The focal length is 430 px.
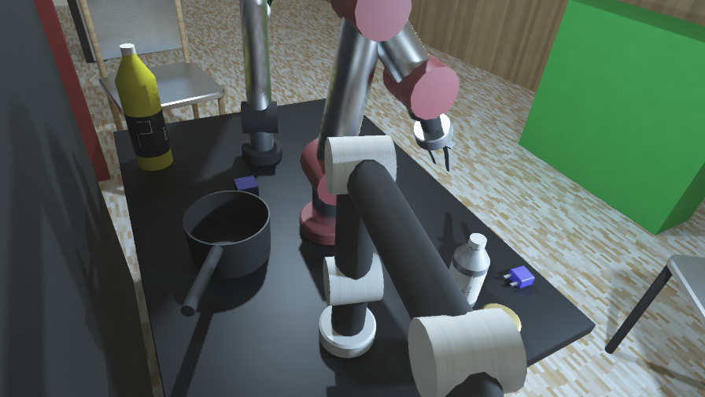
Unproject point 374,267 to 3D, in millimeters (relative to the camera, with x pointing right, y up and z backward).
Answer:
(33, -106, -669)

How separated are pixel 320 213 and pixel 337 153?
0.41 metres

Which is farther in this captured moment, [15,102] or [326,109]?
[326,109]

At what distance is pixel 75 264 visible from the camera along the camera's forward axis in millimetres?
722

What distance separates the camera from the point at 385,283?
0.89 m

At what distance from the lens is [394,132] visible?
2.68 m

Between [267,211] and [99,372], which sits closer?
[99,372]

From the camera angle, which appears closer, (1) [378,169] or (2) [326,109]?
(1) [378,169]

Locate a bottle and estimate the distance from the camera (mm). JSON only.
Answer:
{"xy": [470, 266], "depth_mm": 778}

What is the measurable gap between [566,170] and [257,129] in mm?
1925

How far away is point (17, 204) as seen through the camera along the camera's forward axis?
0.50 m

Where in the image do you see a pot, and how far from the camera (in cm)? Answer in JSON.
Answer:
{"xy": [225, 228], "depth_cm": 97.7}

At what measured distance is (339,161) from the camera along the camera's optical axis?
1.793 feet

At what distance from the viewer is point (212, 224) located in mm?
963

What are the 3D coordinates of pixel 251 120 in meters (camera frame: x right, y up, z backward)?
(-0.259, 0.201, -1.110)

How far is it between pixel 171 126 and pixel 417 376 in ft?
3.81

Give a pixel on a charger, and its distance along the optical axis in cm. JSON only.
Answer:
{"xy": [520, 277], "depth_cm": 89.2}

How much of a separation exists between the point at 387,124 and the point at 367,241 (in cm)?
220.2

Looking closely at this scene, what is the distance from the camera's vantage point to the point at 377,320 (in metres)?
0.81

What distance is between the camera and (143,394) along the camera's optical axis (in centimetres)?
110.1
